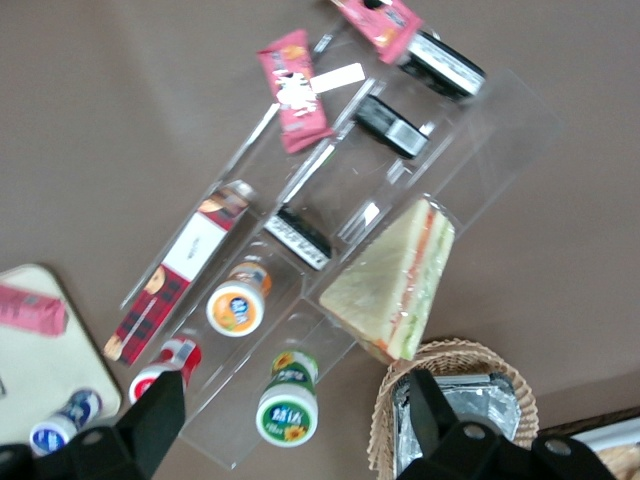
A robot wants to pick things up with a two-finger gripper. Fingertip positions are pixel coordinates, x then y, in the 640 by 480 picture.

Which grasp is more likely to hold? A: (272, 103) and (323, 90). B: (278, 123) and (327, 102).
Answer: A

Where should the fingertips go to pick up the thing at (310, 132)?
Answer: [[270, 103], [325, 86]]

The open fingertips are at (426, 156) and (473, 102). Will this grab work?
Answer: No

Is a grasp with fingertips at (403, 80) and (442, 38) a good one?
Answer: Yes

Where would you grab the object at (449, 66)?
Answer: [[423, 96], [455, 47]]

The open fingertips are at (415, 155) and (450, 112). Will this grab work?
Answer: No

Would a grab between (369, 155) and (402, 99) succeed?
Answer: Yes

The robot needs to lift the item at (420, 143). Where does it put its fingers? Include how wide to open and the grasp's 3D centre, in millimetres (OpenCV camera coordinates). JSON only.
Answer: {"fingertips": [[371, 150], [402, 106]], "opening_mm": 52, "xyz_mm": [63, -114, 392]}

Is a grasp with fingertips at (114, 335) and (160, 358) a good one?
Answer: No

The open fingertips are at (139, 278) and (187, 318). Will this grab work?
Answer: Yes

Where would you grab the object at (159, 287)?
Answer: [[155, 265], [198, 295]]

